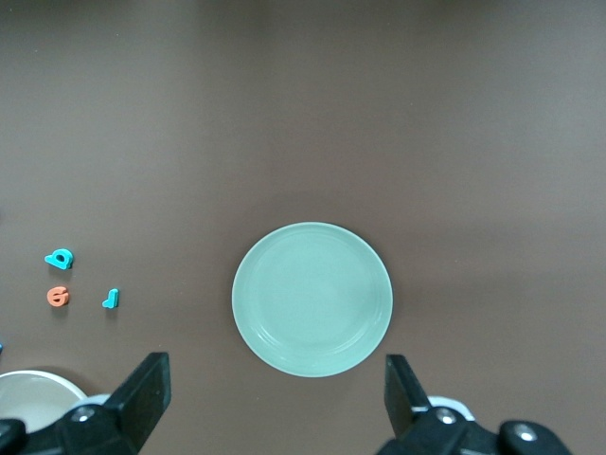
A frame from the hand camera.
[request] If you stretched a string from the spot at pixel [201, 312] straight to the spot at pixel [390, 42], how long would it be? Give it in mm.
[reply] 416 millimetres
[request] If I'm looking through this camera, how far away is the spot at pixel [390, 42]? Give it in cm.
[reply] 43.4 centimetres
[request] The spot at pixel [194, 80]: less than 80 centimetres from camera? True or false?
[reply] true
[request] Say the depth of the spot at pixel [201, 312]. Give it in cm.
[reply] 49.2 centimetres
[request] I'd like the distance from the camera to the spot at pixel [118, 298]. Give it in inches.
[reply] 19.6 inches
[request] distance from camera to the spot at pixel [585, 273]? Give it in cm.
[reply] 45.0 centimetres
